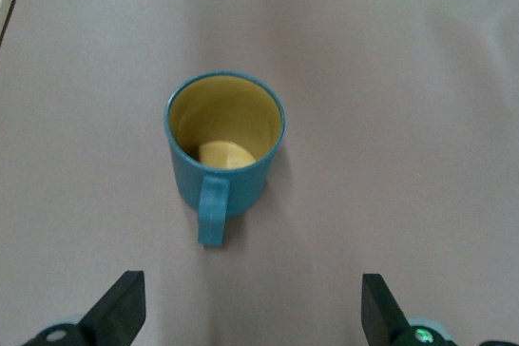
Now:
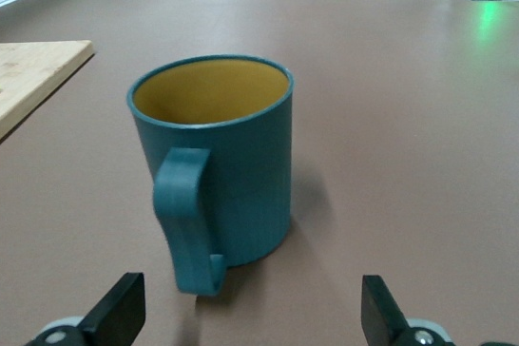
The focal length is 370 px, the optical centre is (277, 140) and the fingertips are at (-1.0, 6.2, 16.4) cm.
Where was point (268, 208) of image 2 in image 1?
[254, 185]
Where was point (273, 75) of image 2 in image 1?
[267, 98]
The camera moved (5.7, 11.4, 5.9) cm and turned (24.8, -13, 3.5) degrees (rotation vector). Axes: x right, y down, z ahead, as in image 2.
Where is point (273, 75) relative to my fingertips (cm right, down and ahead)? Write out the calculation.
Match in image 1: (267, 98)
Lens distortion: small
With the camera's turn undone = (267, 98) rotated by (-24.8, 13, -3.5) degrees = (357, 262)
Parallax in y = 262 - 75 = 187 px
Pixels from centre = 262 - 140 = 122 px
Depth = (focal length * move down - pixels from centre * move ahead) / parallax = (370 * 11.4 - 122 * 5.9) / 187 = (4218 - 719.8) / 187 = 3498.2 / 187 = 18.7 cm
Right of the camera = (x - centre x) * depth / focal length = (273 - 277) * 18.7 / 370 = -0.2 cm
Down from the camera = (y - centre y) * depth / focal length = (75 - 140) * 18.7 / 370 = -3.3 cm
Offset = (right, down, depth) - fingertips = (-0.2, -3.3, 18.7) - (-1.0, 6.2, 16.4) = (0.8, -9.5, 2.3) cm
Would closing now pinch that exact spot? no
